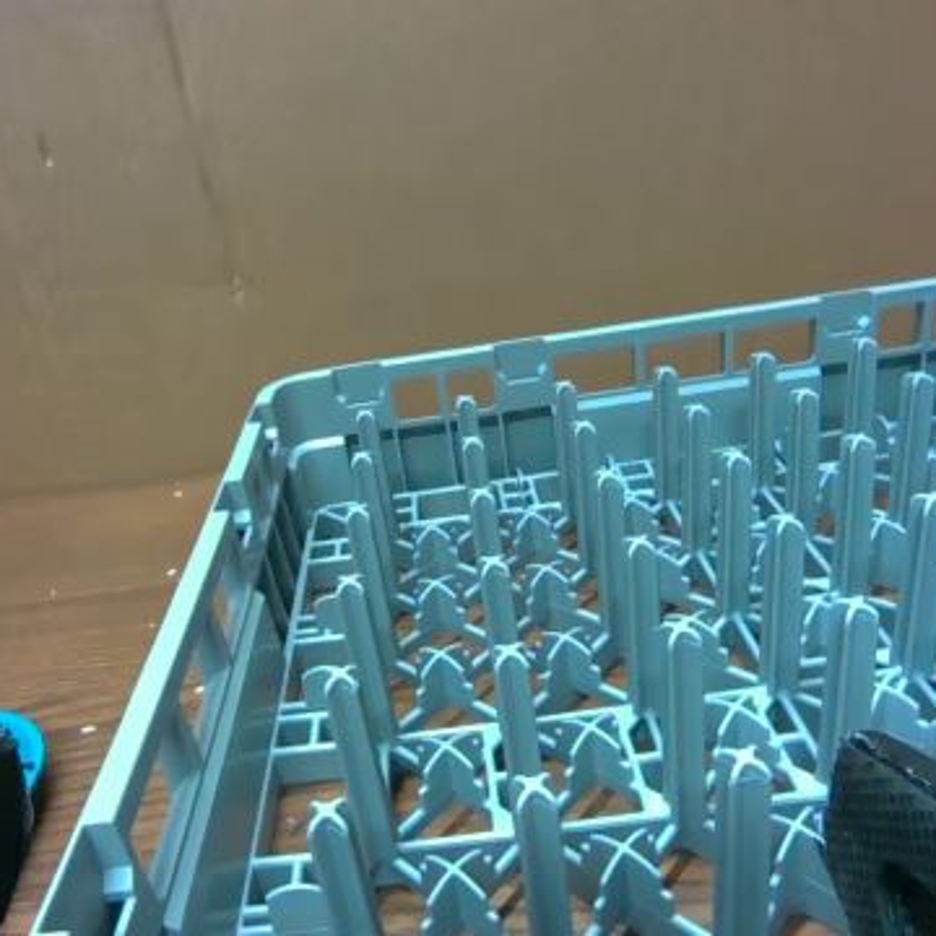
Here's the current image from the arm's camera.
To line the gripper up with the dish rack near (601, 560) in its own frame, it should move 3.1 inches to the right and 4.9 inches down.
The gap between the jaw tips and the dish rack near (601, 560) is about 11.6 inches.
